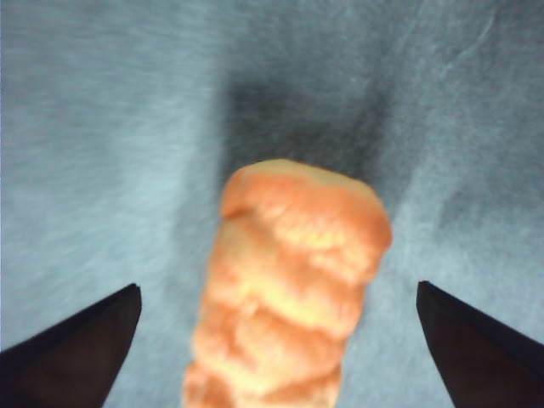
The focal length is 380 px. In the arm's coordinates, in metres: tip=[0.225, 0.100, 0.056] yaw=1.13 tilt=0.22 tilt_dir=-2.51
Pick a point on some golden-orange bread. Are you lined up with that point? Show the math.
Golden-orange bread: pixel (318, 210)
Going straight down, the gripper lands at: (281, 294)
Error right in the image ≈ 0.011 m
Error up in the image ≈ 0.032 m
Image right, in the arm's axes = (cos(yaw), sin(yaw)) = (cos(1.13), sin(1.13)) = (0.427, 0.904)
Image up, in the arm's axes = (-sin(yaw), cos(yaw)) = (-0.904, 0.427)
Move = error right × image right + error up × image up = 0.011 × (0.427, 0.904) + 0.032 × (-0.904, 0.427) = (-0.024, 0.024) m
Goal = tip + move = (0.225, 0.100) + (-0.024, 0.024) = (0.201, 0.124) m
Length of the move = √((-0.024)² + 0.024²) = 0.034 m
Lined up (within 0.02 m)? 0.034 ≥ 0.02, so no
